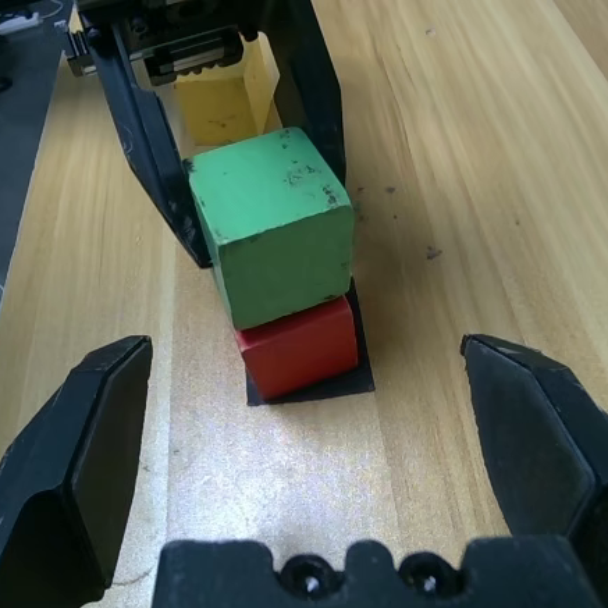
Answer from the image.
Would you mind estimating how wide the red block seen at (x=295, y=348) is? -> 0.040 metres
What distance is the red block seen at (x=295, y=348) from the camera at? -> 0.189 metres
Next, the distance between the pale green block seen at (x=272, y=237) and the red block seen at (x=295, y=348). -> 0.049 metres
